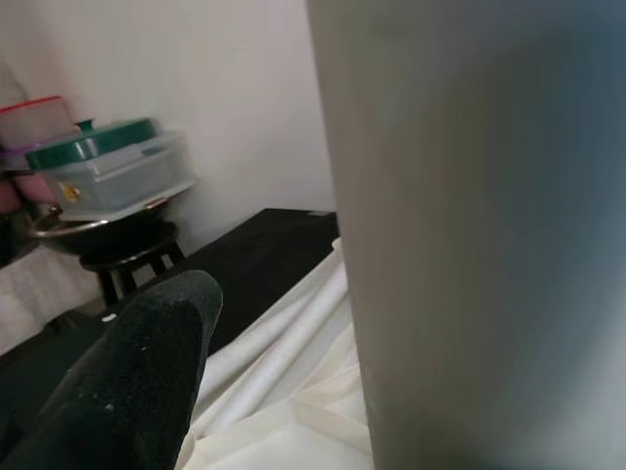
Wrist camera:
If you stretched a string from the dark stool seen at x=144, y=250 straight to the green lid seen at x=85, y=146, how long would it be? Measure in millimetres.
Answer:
A straight line from the dark stool seen at x=144, y=250 to the green lid seen at x=85, y=146 would be 239 millimetres long.
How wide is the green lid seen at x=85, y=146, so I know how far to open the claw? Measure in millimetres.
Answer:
The green lid seen at x=85, y=146 is roughly 50 millimetres across.
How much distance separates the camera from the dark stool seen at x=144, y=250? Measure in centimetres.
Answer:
The dark stool seen at x=144, y=250 has a depth from the camera of 86.8 centimetres.
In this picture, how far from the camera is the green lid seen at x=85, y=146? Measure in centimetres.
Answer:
The distance between the lens and the green lid seen at x=85, y=146 is 77.5 centimetres.
